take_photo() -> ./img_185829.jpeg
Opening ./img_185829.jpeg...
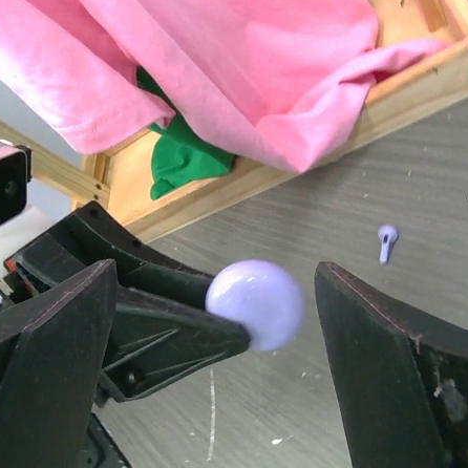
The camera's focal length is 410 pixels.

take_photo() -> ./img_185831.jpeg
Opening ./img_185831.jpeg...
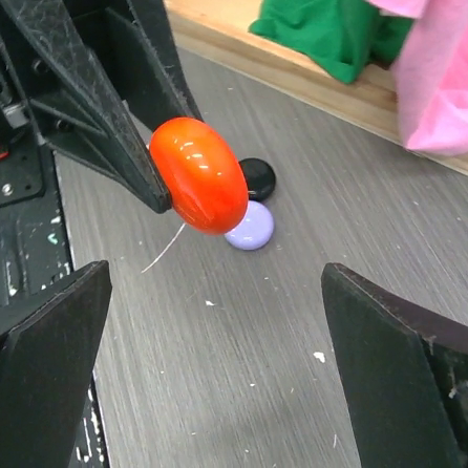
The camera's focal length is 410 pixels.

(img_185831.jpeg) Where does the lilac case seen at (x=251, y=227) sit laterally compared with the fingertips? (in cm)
3.0 right
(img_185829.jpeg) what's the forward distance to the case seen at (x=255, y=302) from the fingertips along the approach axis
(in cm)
1.5
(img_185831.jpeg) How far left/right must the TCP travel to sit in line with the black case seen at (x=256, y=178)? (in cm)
3.7 right
